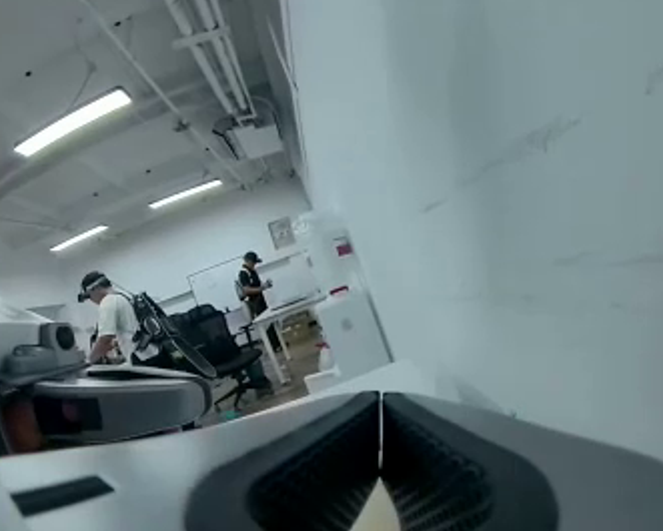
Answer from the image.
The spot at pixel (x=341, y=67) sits 661 mm from the camera.
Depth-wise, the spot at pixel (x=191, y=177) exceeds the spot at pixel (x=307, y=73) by 3533 mm.
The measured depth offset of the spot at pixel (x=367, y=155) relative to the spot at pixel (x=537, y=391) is 406 mm.
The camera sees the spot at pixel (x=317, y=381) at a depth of 1840 mm.
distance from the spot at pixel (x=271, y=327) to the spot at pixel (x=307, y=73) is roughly 3366 mm
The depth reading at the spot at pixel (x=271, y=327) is 4025 mm.
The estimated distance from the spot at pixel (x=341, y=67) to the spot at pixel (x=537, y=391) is 778 mm.
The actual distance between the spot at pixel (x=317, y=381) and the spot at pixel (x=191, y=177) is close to 4170 mm.
